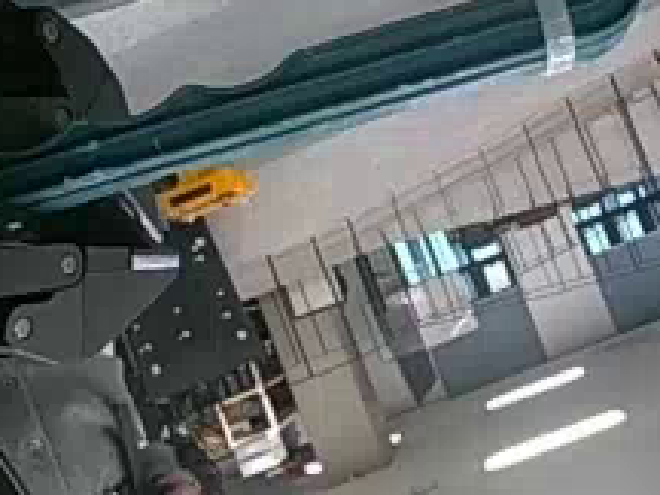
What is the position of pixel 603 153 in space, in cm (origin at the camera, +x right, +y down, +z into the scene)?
(190.7, -66.1, 435.2)

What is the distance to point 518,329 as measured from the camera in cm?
765.5

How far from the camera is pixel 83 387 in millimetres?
1067

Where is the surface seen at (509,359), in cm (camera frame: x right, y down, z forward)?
(215.8, 135.5, 769.6)

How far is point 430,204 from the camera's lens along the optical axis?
470.7 cm

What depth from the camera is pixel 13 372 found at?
39.29 inches

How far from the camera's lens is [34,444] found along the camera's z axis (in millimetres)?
975

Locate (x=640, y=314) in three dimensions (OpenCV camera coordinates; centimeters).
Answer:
(369.7, 80.8, 739.5)

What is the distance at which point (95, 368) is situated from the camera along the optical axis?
1.112m

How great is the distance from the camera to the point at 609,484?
13.001ft

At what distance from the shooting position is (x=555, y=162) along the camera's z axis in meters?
4.456

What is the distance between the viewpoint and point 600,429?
4.949 meters

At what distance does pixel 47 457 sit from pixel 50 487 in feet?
0.138

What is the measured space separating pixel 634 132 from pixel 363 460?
4.280 meters
